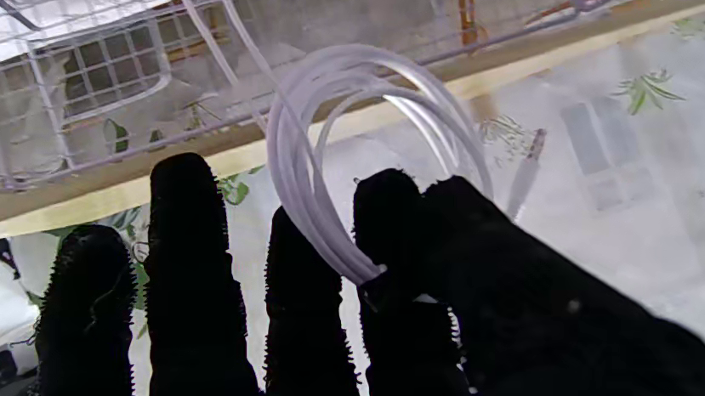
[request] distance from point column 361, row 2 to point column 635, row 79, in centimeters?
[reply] Roughly 38.7 cm
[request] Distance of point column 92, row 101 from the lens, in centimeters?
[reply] Roughly 66.0 cm
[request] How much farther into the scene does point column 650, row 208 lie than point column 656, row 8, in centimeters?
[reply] Roughly 43.2 cm
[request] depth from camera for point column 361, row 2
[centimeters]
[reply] Roughly 65.3 cm
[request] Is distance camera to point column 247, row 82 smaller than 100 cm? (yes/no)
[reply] Yes
